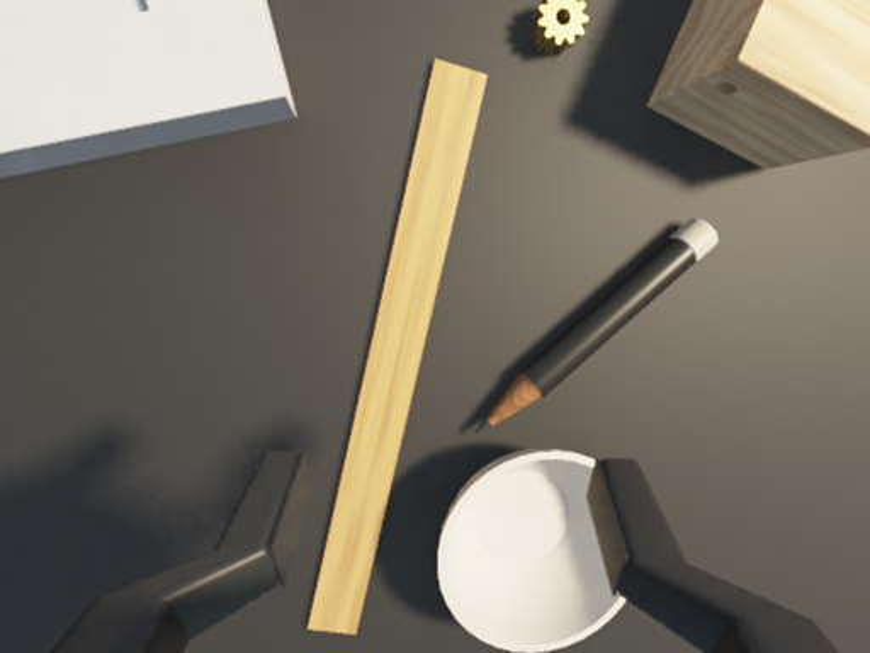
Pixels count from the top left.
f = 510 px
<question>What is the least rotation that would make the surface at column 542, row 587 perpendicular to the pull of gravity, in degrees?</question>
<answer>50</answer>
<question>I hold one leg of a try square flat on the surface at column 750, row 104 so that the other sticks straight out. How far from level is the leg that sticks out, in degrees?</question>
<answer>0</answer>
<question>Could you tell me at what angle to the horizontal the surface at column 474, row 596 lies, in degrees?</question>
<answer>63</answer>
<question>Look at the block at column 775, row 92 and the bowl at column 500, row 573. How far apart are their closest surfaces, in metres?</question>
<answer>0.15</answer>
